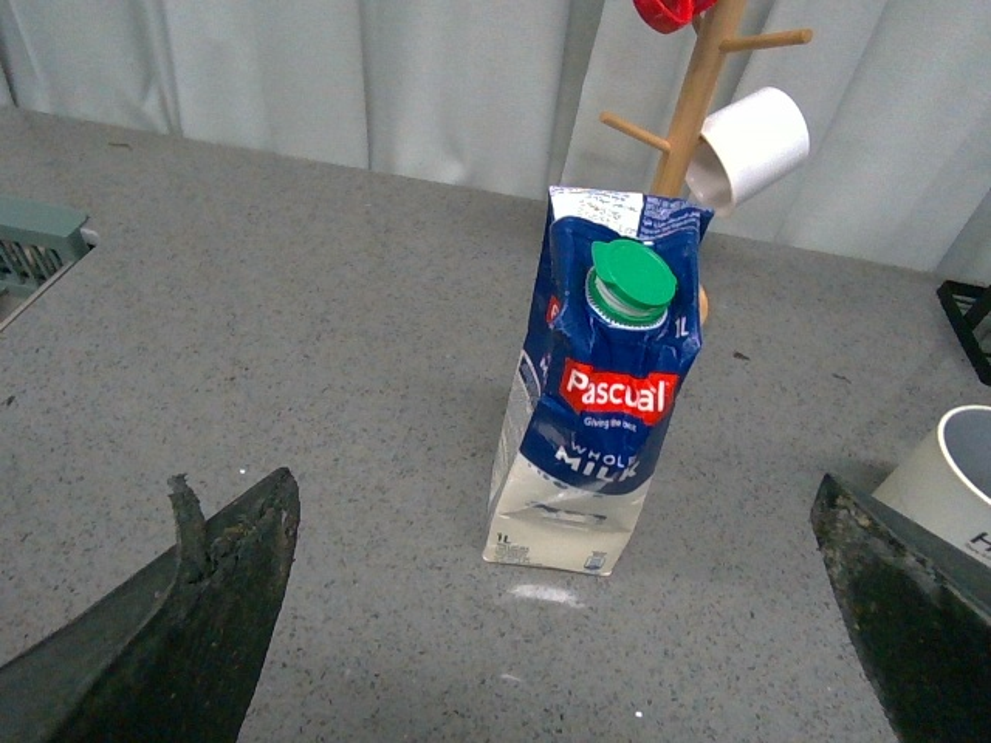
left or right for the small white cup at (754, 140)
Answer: Right
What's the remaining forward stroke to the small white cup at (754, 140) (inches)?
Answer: 14.6in
